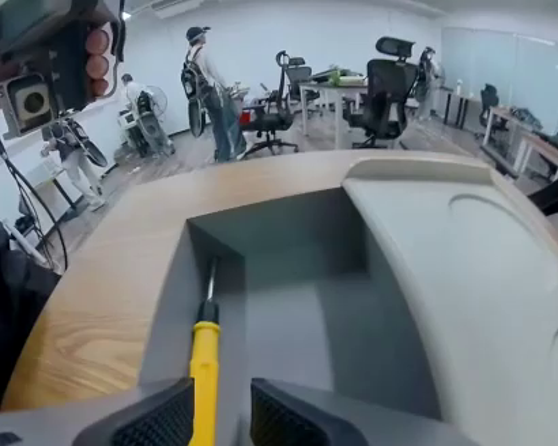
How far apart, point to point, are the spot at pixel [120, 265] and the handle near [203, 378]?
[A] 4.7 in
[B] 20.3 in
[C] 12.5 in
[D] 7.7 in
D
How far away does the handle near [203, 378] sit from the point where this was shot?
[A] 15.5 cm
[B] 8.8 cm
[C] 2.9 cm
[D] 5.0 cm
B
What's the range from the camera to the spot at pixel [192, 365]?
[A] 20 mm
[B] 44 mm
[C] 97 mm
C
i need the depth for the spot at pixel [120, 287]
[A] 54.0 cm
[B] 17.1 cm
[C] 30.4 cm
B
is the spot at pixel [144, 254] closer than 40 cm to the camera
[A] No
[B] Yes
B
